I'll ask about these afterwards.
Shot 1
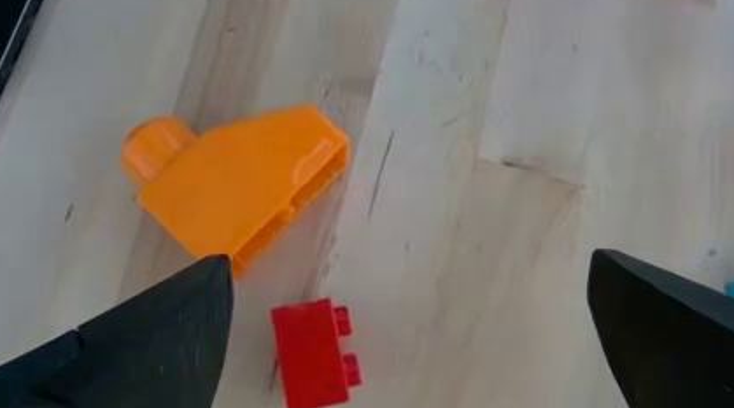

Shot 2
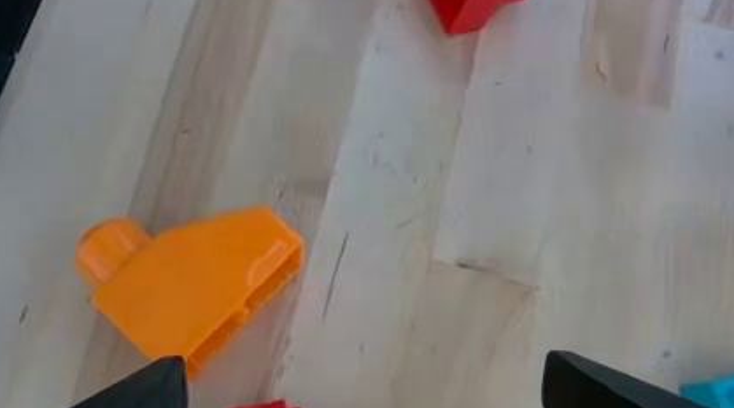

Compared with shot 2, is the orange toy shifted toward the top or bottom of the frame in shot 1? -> top
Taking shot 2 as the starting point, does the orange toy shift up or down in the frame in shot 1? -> up
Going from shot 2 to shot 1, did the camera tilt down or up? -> down
